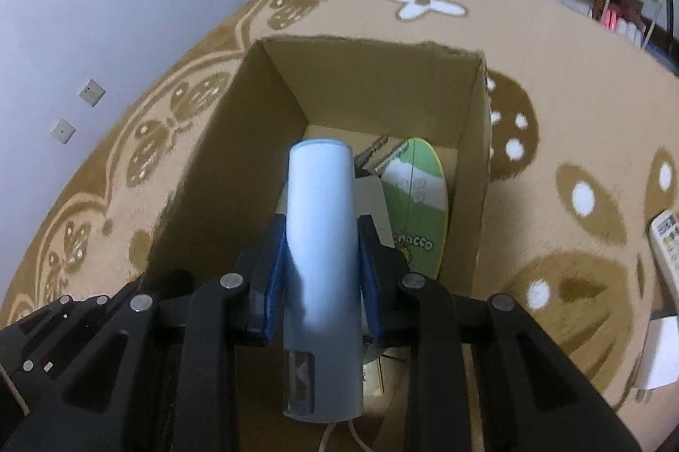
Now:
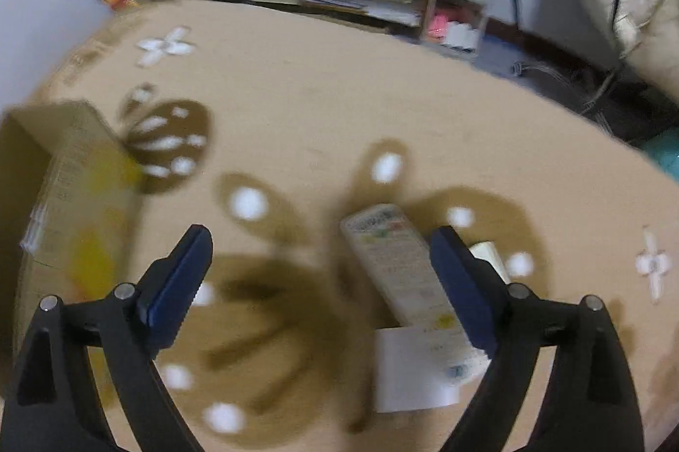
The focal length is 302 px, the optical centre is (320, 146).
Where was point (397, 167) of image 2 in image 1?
[669, 176]
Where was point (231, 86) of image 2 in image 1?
[534, 65]
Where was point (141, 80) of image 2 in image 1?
[413, 35]
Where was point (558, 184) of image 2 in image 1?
out of view
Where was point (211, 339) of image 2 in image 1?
hidden
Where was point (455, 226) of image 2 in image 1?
out of view
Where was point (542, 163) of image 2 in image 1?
out of view
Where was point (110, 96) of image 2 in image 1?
hidden
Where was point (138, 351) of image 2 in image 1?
on the gripper
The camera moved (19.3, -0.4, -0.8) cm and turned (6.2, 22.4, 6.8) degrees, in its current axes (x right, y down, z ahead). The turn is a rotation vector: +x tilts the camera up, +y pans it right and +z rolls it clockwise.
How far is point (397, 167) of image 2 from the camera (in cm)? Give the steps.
Same point in image 1: (669, 176)
Lens distortion: too large to triangulate
Depth ~ 25.3 cm
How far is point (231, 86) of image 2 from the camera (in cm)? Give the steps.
Same point in image 1: (534, 65)
Lens distortion: too large to triangulate
Depth ~ 31.5 cm
